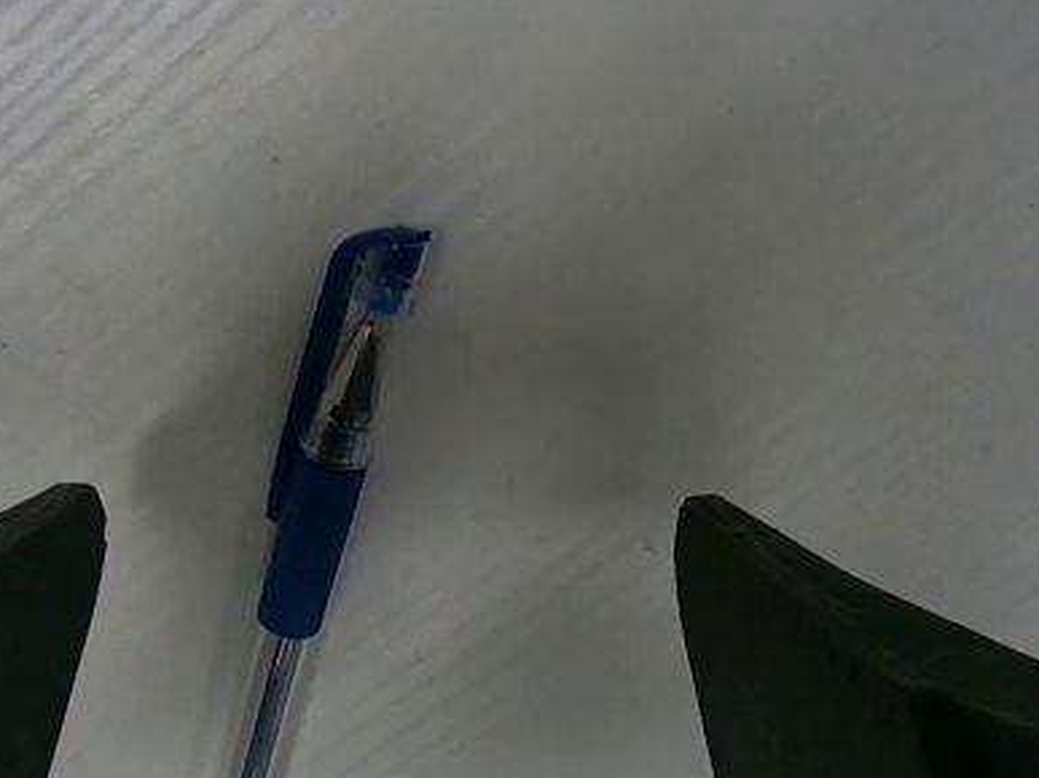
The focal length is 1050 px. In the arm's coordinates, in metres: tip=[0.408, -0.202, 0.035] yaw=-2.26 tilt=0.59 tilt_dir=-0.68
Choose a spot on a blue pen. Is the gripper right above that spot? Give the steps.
Blue pen: at (304, 537)
Where the gripper would land: (385, 488)
Offset right in the image ≈ -0.011 m
Offset up in the image ≈ -0.005 m
Image right, in the arm's axes = (cos(yaw), sin(yaw)) = (cos(-2.26), sin(-2.26)) = (-0.636, -0.772)
Image up, in the arm's axes = (-sin(yaw), cos(yaw)) = (0.772, -0.636)
Move = offset right × image right + offset up × image up = -0.011 × (-0.636, -0.772) + (-0.005) × (0.772, -0.636) = (0.003, 0.012) m
Goal = tip + move = (0.408, -0.202) + (0.003, 0.012) = (0.411, -0.190) m
Length of the move = √(0.003² + 0.012²) = 0.012 m
Lined up (within 0.02 m)? 0.012 < 0.02, so yes
